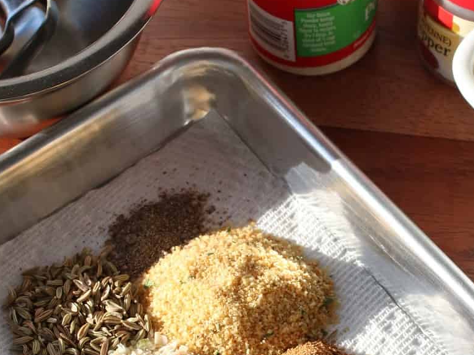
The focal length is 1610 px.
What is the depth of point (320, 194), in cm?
57.0
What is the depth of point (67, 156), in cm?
56.6
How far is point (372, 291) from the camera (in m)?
0.56
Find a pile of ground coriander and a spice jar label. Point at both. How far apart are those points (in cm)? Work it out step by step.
Pile of ground coriander: pixel (238, 294), depth ≈ 53.9 cm
Spice jar label: pixel (455, 31), depth ≈ 56.4 cm
Difference in the image plane ≈ 11.8 cm
Depth difference = 56.4 − 53.9 = 2.5 cm
Total distance = √(difference in the image plane² + depth difference²) = √(11.8² + 2.5²) = 12.1 cm
